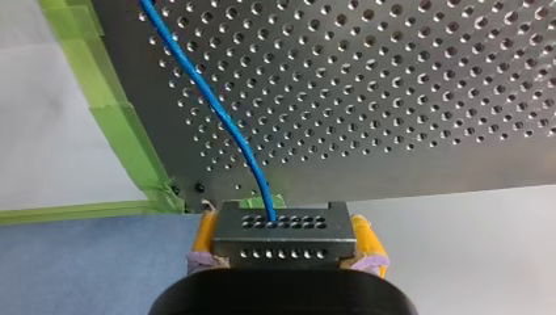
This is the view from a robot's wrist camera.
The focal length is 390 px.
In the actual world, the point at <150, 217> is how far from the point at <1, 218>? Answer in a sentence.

The direct distance between the point at <150, 217> and the point at <1, 218> works out to 18.6 cm.

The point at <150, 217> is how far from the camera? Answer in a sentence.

From the lens, the point at <150, 217> is about 59.3 cm away.

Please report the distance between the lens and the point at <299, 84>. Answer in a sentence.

The point at <299, 84> is at a depth of 33.8 cm.

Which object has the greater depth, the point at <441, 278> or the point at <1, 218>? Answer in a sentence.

Between the point at <441, 278> and the point at <1, 218>, the one lying at greater depth is the point at <441, 278>.

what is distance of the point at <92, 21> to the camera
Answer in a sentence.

From the viewpoint of this photo, the point at <92, 21> is 31.8 cm away.

